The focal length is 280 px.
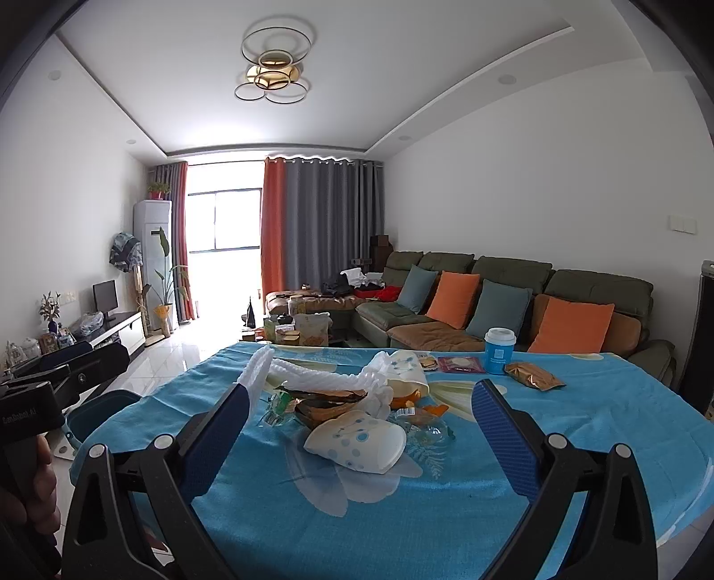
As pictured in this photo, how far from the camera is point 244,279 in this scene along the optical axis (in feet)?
12.733

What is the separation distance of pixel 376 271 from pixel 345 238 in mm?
738

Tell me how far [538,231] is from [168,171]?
443.5 cm

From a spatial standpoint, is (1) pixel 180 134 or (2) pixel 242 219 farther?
(2) pixel 242 219

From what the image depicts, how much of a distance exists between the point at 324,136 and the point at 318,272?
1.959 m

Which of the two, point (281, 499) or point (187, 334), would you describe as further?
point (187, 334)

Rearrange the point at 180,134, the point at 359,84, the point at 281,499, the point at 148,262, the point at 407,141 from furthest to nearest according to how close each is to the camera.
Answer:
the point at 407,141
the point at 148,262
the point at 180,134
the point at 359,84
the point at 281,499

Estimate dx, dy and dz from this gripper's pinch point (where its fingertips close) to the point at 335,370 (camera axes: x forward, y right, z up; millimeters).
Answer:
(351, -44, -74)

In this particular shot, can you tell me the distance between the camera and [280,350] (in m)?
0.571

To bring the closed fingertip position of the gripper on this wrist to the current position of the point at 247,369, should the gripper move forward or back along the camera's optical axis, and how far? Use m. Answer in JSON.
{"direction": "forward", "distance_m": 0.102}

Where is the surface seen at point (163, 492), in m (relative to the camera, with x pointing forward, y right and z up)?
(0.040, -0.045, -0.042)

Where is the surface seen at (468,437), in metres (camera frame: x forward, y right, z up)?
(0.289, 0.133, -0.156)

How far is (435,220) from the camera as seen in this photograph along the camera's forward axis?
9.445 feet

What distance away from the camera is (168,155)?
2591 mm

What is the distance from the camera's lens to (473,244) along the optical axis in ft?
7.690

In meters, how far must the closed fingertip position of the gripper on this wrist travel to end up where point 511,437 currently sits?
0.075

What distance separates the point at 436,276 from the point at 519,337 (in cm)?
101.4

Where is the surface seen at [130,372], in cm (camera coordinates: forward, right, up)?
(181.0, -211.0, -58.2)

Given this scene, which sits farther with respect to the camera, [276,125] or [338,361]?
[276,125]

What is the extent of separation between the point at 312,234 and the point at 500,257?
8.751 feet

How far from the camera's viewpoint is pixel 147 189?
275.9 centimetres

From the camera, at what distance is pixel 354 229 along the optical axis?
13.285ft

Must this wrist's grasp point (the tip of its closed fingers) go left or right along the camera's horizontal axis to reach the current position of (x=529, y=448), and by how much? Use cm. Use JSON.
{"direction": "right", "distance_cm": 4.8}

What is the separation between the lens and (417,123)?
2478 mm

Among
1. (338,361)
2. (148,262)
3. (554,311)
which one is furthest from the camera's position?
(148,262)

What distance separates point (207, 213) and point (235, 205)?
454 millimetres

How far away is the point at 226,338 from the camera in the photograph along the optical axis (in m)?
2.900
